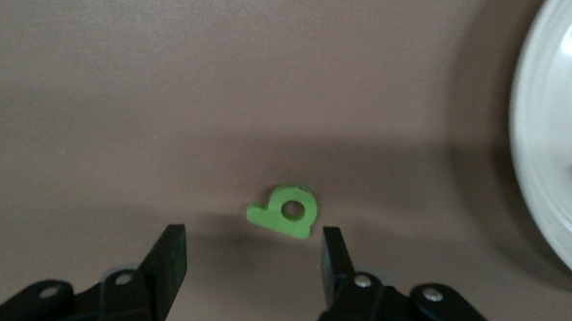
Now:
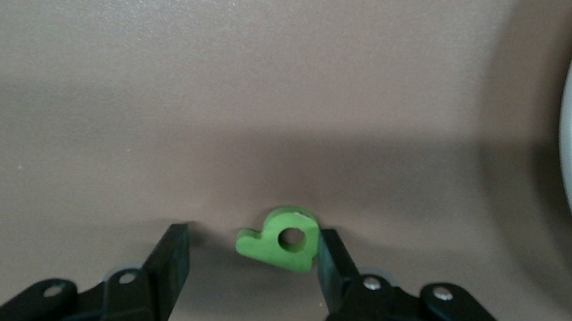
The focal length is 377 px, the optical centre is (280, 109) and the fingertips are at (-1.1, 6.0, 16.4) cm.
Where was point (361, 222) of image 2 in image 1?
[353, 209]
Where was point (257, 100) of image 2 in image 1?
[263, 95]
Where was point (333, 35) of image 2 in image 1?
[326, 40]
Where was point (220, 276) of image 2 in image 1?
[229, 246]
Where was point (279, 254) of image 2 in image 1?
[282, 222]
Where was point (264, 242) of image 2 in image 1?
[270, 213]
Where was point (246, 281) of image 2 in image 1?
[253, 246]
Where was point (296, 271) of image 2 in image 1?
[296, 236]
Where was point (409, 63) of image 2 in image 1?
[388, 63]
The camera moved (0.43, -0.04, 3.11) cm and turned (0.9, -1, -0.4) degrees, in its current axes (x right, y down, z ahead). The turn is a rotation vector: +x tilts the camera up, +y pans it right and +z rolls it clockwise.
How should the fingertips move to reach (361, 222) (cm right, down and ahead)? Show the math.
Match in image 1: (353, 209)
Lens distortion: small
Without the rotation = (353, 209) rotated by (-0.9, 1, 0.4) degrees = (359, 216)
Parallax in y = 216 - 222 = -6 px, too small to triangulate
Depth ≈ 15.8 cm
Right of the camera = (x - centre x) * depth / focal length = (361 - 280) * 15.8 / 377 = 3.4 cm
Down from the camera = (y - centre y) * depth / focal length = (222 - 109) * 15.8 / 377 = 4.7 cm
From the fingertips = (right, down, depth) - fingertips = (3.4, 4.7, 15.8) - (-1.1, 6.0, 16.4) = (4.5, -1.3, -0.6) cm
Would the fingertips close on that exact spot? maybe
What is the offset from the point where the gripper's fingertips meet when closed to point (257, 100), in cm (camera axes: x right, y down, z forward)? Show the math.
Match in image 1: (263, 95)
Lens distortion: small
Without the rotation = (263, 95) rotated by (-0.9, 1, 0.4) degrees = (270, 101)
Parallax in x = 270 - 257 = 13 px
Pixels from centre = 270 - 280 = -10 px
Depth = (focal length * move right - pixels from centre * move ahead) / parallax = (377 * 0.43 - (-10) * 3.11) / 13 = (162.11 - (-31.1)) / 13 = 193.21 / 13 = 14.9 cm
Right of the camera = (x - centre x) * depth / focal length = (257 - 280) * 14.9 / 377 = -0.9 cm
Down from the camera = (y - centre y) * depth / focal length = (100 - 109) * 14.9 / 377 = -0.4 cm
From the fingertips = (right, down, depth) - fingertips = (-0.9, -0.4, 14.9) - (-1.1, 6.0, 16.4) = (0.2, -6.4, -1.5) cm
Would the fingertips close on that exact spot? no
